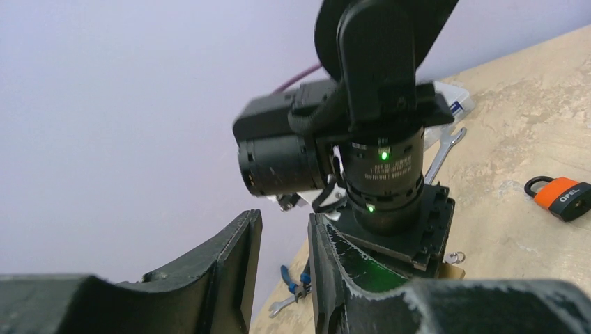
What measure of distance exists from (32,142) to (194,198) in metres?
0.297

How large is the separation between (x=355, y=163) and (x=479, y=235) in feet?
1.013

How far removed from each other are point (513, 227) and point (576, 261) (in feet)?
0.246

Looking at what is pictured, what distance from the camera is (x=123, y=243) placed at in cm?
57.9

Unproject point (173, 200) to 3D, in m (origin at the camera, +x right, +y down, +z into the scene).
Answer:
(-0.263, 0.065, 0.622)

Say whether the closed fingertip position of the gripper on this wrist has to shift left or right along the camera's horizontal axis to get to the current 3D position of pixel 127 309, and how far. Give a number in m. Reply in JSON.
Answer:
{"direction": "left", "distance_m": 0.017}

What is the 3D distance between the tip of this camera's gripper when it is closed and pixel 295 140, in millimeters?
60

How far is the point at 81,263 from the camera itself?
55.1 cm

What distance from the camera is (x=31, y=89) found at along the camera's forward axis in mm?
527

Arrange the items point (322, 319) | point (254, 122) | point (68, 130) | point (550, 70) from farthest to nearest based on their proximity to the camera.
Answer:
point (68, 130) → point (550, 70) → point (254, 122) → point (322, 319)

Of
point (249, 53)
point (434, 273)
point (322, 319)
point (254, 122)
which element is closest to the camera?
point (322, 319)

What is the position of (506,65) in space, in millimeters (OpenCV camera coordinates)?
(419, -213, 602)

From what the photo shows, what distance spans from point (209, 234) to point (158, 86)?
13.02 inches

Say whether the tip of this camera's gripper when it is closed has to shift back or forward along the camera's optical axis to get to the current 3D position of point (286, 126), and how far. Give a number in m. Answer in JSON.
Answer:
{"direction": "forward", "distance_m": 0.040}

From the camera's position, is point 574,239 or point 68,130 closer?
point 574,239

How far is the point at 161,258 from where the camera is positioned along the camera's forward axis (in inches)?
23.94

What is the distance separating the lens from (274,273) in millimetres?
711

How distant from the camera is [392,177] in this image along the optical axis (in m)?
0.191

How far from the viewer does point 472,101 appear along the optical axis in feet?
1.901

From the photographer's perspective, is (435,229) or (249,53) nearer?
(435,229)

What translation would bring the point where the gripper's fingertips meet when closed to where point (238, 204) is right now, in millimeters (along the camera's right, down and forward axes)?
(-132, 55, 533)

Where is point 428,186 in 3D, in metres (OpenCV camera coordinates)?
(0.114, 0.015, 0.265)

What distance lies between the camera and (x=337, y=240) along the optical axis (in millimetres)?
102

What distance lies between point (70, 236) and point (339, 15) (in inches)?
24.85

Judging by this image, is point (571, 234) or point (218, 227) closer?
point (571, 234)

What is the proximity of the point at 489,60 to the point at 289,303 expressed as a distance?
2.354ft

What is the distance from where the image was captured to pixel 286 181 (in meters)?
0.197
